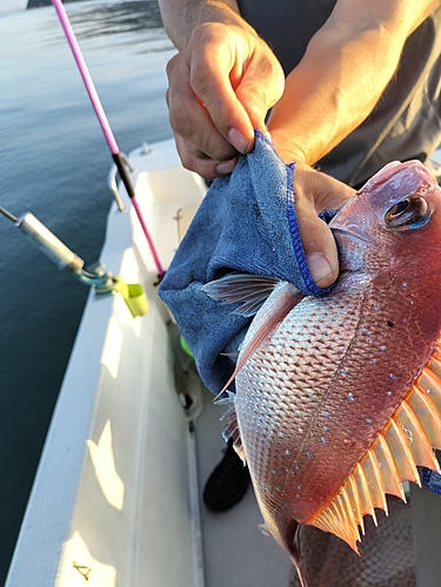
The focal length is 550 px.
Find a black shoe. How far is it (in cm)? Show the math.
Position in the image: (226, 481)
Edge pixels: (215, 511), (232, 442)
Size in the image = √((232 - 215)² + (511 - 442)²) = 71 px
Actual size ≈ 15.0 cm
Distance = focal length · actual size / size in the image = 550 · 15.0 / 71 = 116.2 cm
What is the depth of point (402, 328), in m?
0.509
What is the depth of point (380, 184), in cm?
52.7
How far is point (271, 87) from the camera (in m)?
0.620
